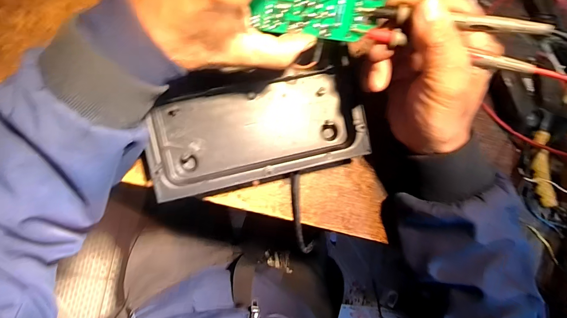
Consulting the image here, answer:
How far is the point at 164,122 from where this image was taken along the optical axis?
0.284 m

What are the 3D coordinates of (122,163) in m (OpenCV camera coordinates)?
(-0.128, 0.004, 0.252)

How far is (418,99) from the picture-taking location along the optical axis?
23.3cm

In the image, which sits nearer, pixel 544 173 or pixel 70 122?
pixel 70 122

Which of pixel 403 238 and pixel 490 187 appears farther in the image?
pixel 403 238

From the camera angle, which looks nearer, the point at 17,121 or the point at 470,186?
the point at 17,121

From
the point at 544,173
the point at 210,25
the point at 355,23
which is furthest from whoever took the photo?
the point at 544,173

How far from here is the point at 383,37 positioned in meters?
0.233

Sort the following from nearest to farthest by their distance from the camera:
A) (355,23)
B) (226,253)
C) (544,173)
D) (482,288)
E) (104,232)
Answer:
(355,23), (482,288), (544,173), (226,253), (104,232)

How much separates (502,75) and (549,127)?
81mm

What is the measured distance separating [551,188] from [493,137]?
7.5cm

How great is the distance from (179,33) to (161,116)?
0.104 m

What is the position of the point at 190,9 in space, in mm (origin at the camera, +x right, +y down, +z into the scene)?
(-54, -88, 185)

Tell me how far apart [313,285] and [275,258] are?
0.088m

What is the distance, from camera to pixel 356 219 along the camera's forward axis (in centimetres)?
33.2

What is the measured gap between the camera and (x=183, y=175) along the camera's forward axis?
28.8 centimetres

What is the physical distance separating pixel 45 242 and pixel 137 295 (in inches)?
13.41

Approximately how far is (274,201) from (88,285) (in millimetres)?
995

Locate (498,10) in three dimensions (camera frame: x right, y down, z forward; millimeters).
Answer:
(235, -163, 347)

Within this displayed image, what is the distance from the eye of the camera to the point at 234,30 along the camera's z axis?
8.09 inches

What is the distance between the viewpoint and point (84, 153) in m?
0.214

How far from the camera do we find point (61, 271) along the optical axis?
3.174 feet

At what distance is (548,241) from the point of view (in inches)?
14.35
